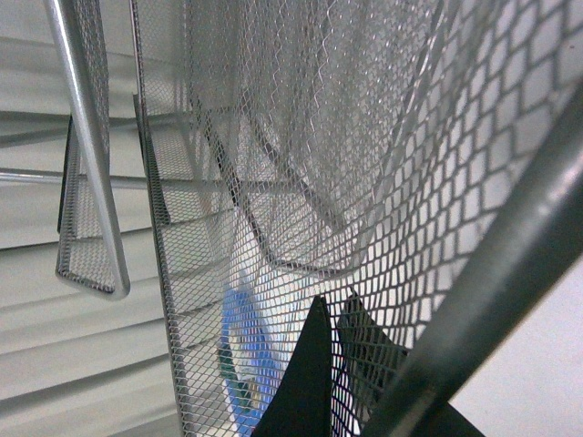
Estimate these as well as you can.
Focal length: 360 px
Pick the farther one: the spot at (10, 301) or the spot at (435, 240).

spot at (10, 301)

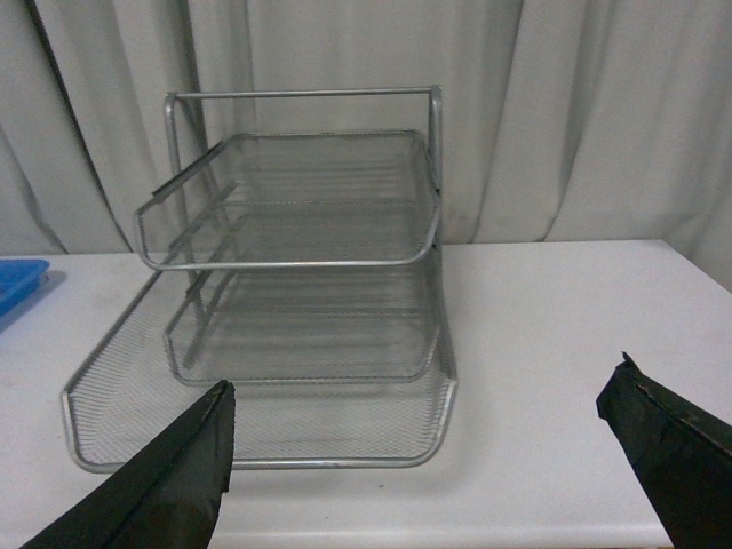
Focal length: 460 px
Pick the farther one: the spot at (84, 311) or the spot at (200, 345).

spot at (84, 311)

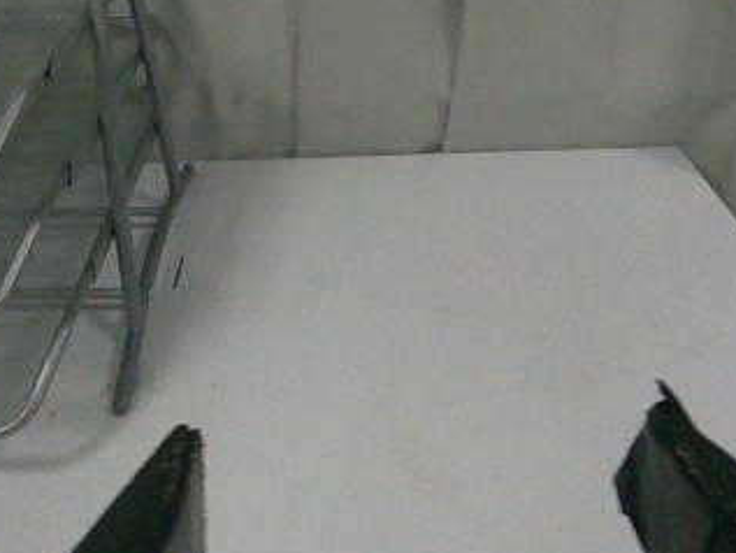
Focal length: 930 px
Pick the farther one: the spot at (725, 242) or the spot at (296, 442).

spot at (725, 242)

